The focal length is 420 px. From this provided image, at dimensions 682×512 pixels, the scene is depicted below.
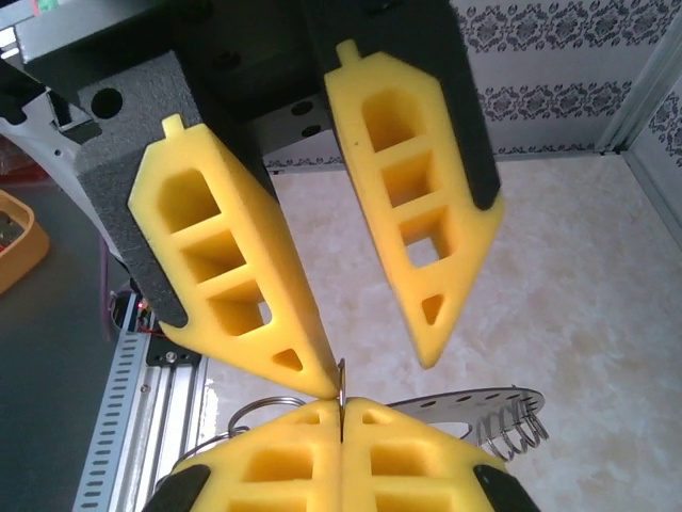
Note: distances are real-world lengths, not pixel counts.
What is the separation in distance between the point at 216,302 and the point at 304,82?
0.06 metres

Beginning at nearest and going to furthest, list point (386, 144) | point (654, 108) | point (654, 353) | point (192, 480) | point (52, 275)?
point (192, 480)
point (386, 144)
point (654, 353)
point (52, 275)
point (654, 108)

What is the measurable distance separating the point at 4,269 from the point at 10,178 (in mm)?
256

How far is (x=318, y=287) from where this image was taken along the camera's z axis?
616 mm

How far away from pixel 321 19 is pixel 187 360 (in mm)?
544

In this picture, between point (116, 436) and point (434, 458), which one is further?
point (116, 436)

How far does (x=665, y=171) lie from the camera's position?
2.313 feet

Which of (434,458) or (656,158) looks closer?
(434,458)

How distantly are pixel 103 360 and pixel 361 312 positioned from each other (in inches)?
14.00

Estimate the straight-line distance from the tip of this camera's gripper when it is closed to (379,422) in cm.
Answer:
1.6

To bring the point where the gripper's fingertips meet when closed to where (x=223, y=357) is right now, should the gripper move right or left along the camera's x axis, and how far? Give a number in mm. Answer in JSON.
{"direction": "left", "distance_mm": 25}

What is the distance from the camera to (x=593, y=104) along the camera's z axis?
2.438 feet

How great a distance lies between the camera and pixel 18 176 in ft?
2.48

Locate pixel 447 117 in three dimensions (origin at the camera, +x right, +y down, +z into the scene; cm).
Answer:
(2.0, -2.7, 7.9)

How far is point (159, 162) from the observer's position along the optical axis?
7.8 centimetres

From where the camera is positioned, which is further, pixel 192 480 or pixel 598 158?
pixel 598 158

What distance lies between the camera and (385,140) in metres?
0.09

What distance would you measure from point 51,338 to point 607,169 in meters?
0.93

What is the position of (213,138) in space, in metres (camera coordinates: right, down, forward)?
(-0.024, -0.023, 0.078)

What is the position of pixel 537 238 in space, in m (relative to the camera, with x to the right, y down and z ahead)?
(0.308, -0.035, 0.654)

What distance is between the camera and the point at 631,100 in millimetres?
731

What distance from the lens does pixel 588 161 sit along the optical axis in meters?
0.75

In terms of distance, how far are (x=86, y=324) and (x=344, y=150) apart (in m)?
0.63

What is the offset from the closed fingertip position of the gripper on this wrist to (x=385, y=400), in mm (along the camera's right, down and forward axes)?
(54, 138, 427)

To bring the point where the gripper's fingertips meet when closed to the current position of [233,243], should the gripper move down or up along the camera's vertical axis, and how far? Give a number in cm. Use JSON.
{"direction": "up", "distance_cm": 3.9}

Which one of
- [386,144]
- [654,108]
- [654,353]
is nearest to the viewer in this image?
[386,144]

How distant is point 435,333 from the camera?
8.8 cm
